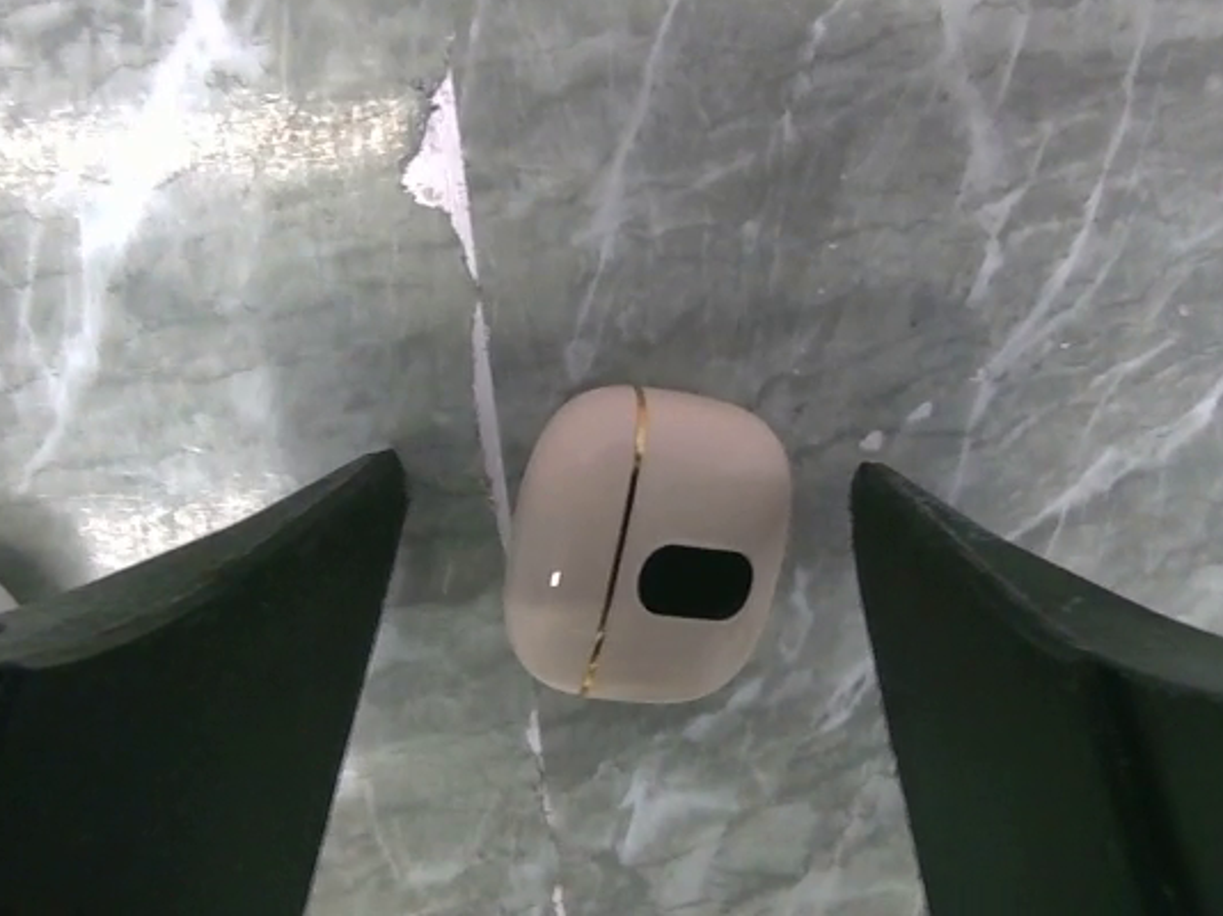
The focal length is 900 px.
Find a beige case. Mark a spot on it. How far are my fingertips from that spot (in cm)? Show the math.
Where the fingertips would meet: at (625, 479), depth ≈ 14.9 cm
Beige case: at (656, 491), depth ≈ 13.7 cm
Forward = object depth - fingertip depth = 13.7 - 14.9 = -1.2 cm
Right of the fingertips ≈ 0.5 cm
Down from the fingertips ≈ 0.1 cm
Distance = sqrt(forward^2 + right^2 + down^2) = sqrt((-1.2)^2 + 0.5^2 + 0.1^2) = 1.3 cm
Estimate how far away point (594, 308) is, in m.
0.153
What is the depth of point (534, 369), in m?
0.154
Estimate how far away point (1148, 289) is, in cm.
17.0
